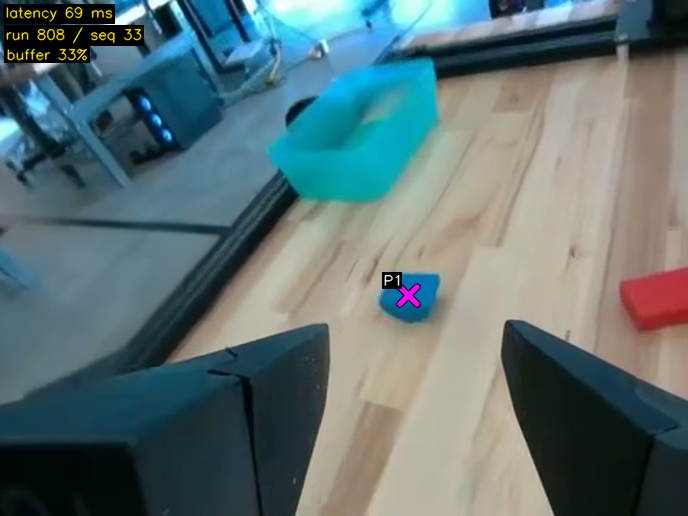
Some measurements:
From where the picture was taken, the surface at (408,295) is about thirty-three centimetres away.
